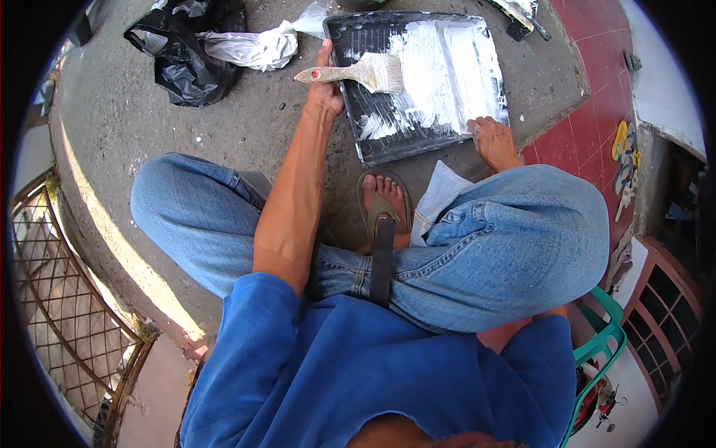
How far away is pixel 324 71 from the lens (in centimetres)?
27.3

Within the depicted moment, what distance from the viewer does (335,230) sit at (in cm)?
55.9

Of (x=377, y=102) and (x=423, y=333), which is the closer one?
(x=423, y=333)

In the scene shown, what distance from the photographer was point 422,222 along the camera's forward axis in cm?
27.7

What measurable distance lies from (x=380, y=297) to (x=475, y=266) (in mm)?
126

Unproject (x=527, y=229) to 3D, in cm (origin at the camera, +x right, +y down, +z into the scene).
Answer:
(11.9, 0.3, 13.7)

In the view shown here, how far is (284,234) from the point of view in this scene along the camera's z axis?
0.25m

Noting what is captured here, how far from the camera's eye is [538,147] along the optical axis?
45.9 cm

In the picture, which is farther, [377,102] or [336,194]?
[336,194]

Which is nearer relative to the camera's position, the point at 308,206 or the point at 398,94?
the point at 308,206

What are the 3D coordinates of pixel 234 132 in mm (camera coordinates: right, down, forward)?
(-297, -213, 434)

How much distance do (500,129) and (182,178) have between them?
0.45 meters

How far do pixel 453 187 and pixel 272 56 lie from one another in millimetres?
411

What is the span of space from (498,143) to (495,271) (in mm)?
266

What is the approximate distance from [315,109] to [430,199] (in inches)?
8.23

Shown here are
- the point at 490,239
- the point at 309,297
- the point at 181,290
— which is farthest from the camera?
the point at 181,290

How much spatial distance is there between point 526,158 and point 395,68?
0.41m

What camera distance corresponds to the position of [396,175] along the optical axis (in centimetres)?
50.2

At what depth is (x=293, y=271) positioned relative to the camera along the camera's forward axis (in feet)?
0.78

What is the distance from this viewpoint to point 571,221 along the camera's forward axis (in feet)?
0.34

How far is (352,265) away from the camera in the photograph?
338mm

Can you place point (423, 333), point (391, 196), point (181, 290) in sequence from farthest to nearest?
1. point (181, 290)
2. point (391, 196)
3. point (423, 333)

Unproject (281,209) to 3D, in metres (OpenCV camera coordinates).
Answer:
(-0.095, -0.018, 0.253)
